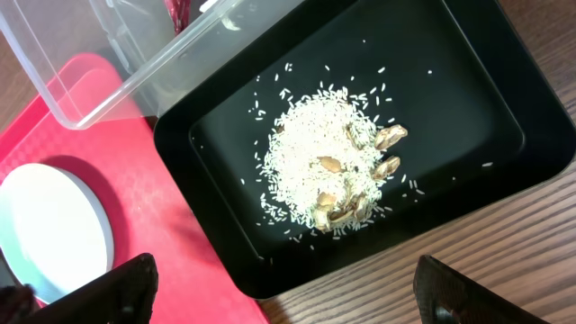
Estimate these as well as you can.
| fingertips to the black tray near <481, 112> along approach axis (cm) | 14.2 |
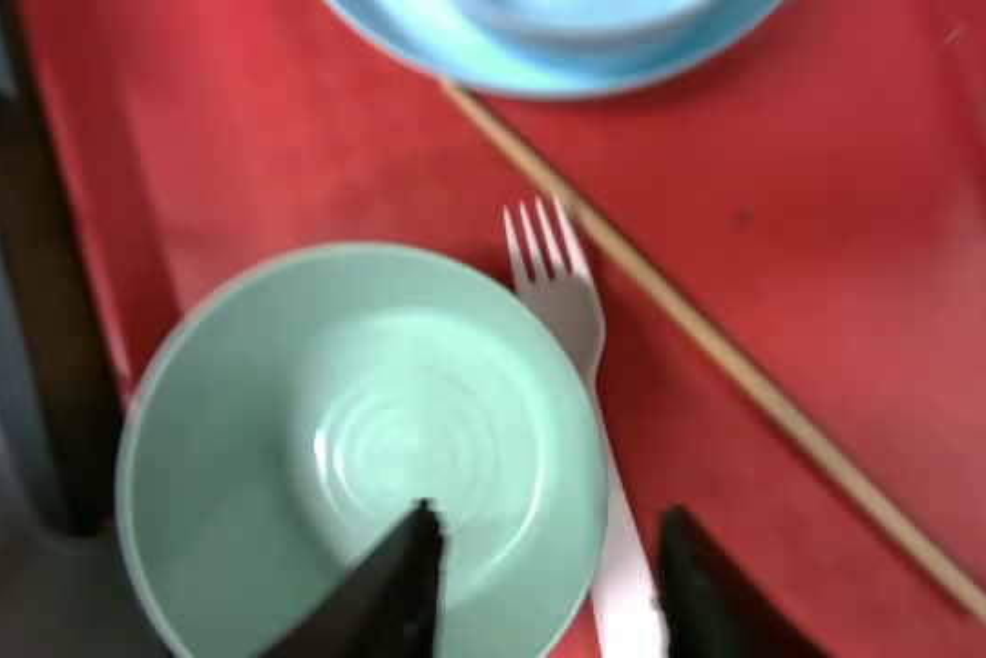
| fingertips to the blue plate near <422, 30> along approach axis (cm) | 13.8 |
